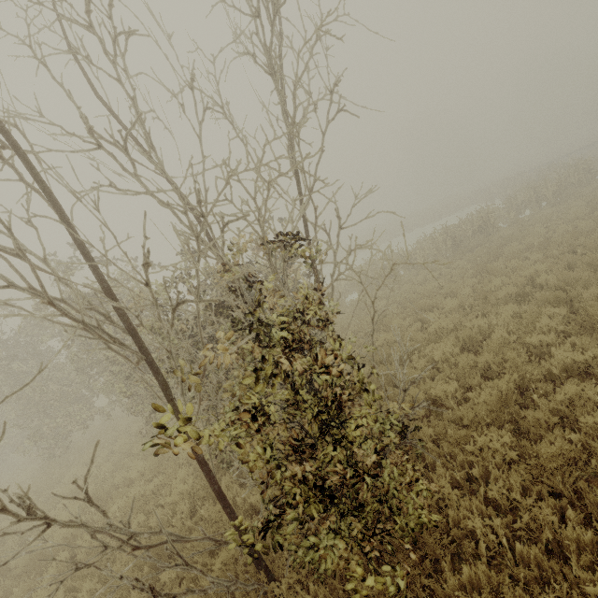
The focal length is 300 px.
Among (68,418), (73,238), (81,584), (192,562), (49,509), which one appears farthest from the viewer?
(68,418)

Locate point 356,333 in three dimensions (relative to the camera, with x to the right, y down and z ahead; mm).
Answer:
(2348, 1394, 12219)

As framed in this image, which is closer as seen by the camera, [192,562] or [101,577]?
[192,562]

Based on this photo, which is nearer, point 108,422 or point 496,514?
point 496,514

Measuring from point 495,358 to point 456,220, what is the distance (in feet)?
102

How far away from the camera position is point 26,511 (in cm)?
279

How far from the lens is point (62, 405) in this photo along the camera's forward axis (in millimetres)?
11984

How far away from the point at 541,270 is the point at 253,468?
423 inches

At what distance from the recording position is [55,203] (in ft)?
10.8

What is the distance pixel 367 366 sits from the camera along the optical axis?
27.7ft

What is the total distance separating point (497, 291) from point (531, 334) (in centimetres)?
348

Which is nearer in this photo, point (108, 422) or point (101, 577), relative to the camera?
point (101, 577)

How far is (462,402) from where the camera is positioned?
5625mm

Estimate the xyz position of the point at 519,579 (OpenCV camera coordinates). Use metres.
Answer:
(2.34, 2.97, 3.16)

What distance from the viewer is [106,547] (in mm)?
3643

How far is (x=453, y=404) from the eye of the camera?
6.06m

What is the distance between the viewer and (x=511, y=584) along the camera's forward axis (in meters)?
2.96

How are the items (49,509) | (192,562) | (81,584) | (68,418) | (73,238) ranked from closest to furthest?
1. (73,238)
2. (192,562)
3. (81,584)
4. (49,509)
5. (68,418)

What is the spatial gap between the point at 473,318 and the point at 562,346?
9.96 ft

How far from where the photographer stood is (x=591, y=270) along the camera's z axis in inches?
314
